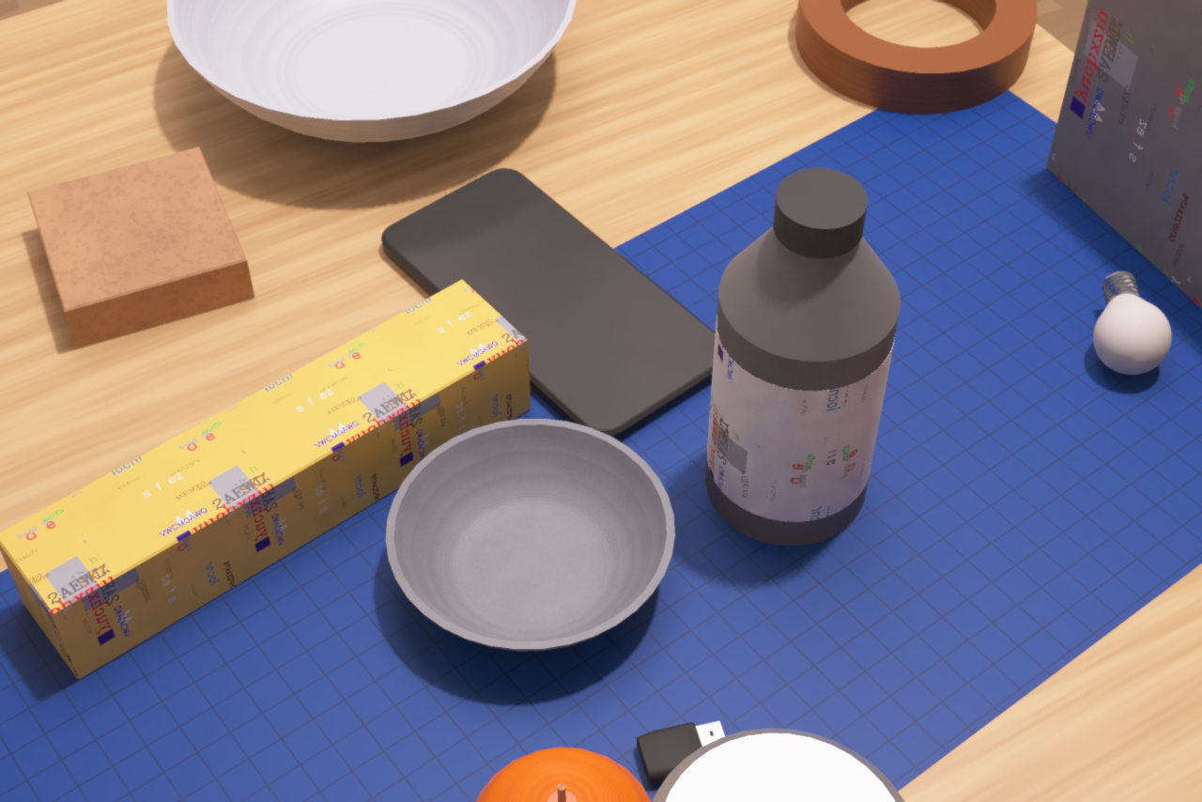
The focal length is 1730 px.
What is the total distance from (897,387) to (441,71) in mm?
284

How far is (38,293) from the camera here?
74.6cm

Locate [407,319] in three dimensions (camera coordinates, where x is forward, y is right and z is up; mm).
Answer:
(676, -76, 32)

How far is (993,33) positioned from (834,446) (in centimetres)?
30.6

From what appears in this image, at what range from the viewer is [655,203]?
0.784m

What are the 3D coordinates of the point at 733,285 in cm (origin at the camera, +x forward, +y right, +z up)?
(59.3, 4.5, 4.0)

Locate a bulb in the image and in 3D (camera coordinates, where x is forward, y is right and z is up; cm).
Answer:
(1130,329), at (69.3, 21.2, 2.9)

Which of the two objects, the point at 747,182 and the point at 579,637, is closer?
the point at 579,637

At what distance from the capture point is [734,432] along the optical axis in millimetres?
623

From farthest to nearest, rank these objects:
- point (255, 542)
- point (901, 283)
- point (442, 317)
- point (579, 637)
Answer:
1. point (901, 283)
2. point (442, 317)
3. point (255, 542)
4. point (579, 637)

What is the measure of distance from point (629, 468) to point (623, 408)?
46 mm

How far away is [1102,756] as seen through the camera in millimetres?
596

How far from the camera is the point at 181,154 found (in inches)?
30.35

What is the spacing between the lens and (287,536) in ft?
2.117

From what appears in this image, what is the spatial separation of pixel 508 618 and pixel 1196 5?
1.169 feet

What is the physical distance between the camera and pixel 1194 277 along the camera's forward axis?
735 mm

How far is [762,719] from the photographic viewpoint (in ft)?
1.987

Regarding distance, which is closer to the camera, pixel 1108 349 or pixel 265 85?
pixel 1108 349
